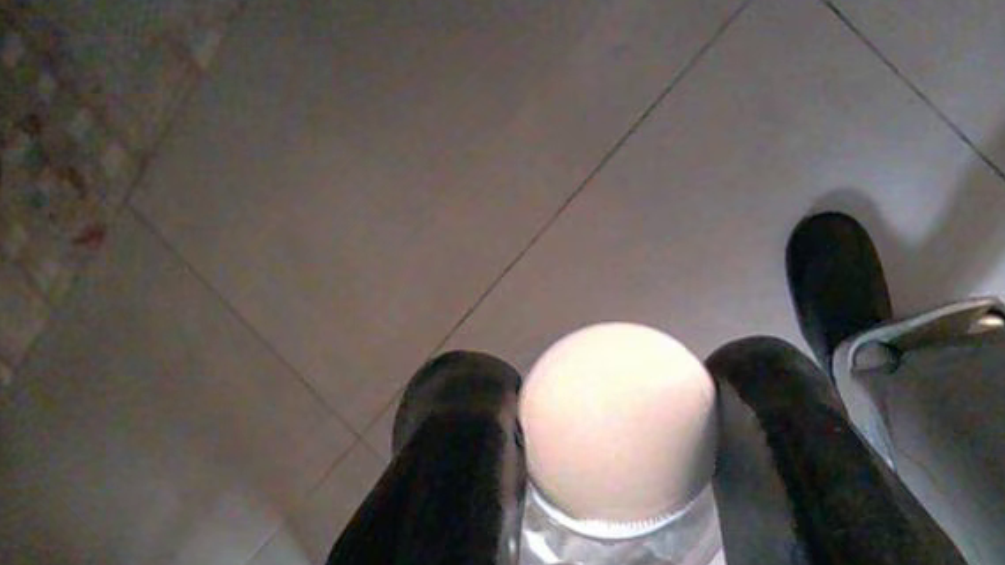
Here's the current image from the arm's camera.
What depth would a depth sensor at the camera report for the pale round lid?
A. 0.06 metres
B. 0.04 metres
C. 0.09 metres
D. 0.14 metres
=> C
